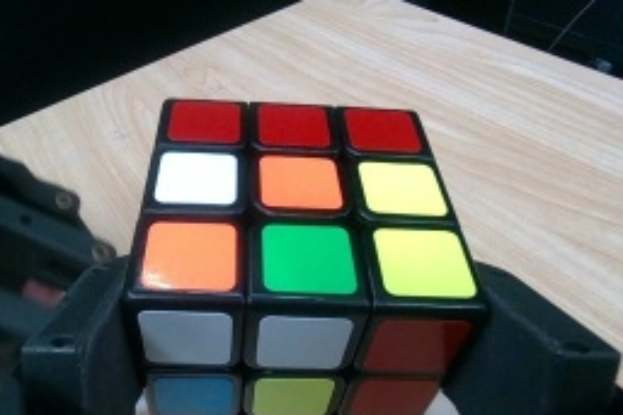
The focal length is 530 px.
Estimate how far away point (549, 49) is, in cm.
129.1
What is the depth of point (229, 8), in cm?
63.3
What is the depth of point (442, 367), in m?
0.085
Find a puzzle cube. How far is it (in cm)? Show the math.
Location: (306, 307)
Opposite edges: (129, 277), (476, 277)
Span in the image = 476 − 129 = 347 px
Real span ≈ 5.0 cm
Distance from the camera = focal length × real span / span in the image = 530 × 5.0 / 347 = 7.6 cm
